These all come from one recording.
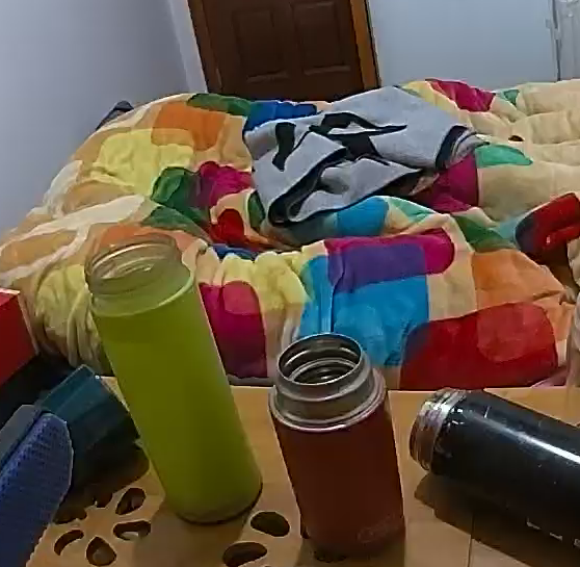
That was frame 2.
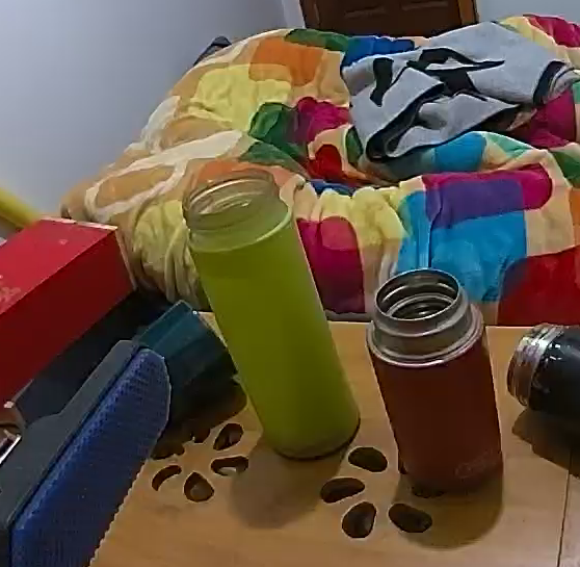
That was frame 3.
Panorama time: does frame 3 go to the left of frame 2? yes
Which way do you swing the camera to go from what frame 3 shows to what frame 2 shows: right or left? right
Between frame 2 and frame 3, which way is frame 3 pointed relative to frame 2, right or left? left
